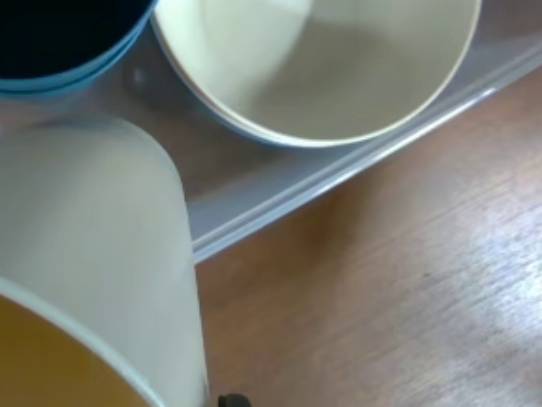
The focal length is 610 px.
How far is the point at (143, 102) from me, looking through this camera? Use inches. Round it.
around 14 inches
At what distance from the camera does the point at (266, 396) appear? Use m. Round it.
around 0.40 metres
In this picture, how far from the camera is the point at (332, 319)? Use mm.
around 407 millimetres
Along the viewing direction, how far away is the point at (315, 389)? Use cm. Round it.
around 41 centimetres
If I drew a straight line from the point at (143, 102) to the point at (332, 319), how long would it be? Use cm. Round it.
around 18 centimetres
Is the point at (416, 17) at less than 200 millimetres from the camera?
no
